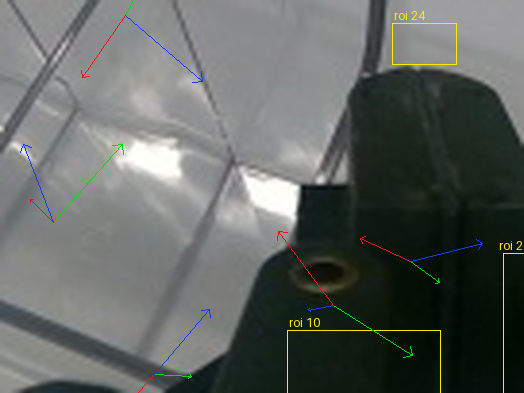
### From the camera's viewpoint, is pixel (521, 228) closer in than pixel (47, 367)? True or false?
true

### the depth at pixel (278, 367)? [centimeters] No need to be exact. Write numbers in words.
six centimetres

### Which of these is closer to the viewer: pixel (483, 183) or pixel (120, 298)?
pixel (483, 183)

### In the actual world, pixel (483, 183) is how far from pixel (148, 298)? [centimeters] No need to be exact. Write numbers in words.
twelve centimetres

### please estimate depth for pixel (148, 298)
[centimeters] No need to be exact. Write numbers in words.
nineteen centimetres

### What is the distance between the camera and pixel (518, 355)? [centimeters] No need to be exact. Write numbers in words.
eight centimetres

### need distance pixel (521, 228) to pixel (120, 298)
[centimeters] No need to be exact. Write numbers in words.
thirteen centimetres

